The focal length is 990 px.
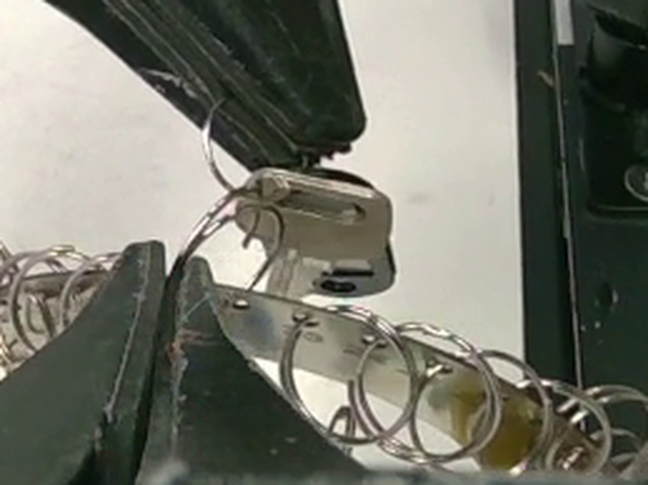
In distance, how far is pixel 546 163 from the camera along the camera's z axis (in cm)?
61.5

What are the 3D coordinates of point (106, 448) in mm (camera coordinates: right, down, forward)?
(-17, 16, 77)

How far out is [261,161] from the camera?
0.508 feet

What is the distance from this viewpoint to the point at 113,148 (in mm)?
655

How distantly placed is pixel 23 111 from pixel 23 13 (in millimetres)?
113

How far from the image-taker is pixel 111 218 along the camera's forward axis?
61.9 centimetres

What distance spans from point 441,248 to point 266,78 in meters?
0.447

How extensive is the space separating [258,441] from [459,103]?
0.587 m

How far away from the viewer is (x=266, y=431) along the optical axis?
83mm

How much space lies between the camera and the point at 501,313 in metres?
0.554

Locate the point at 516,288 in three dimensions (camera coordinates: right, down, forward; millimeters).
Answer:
(104, 25, 564)

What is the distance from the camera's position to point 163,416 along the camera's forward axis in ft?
0.280

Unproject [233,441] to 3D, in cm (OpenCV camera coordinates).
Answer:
(-0.7, 1.6, 8.0)

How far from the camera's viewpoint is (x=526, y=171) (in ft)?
2.007

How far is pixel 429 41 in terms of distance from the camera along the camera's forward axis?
0.688 m
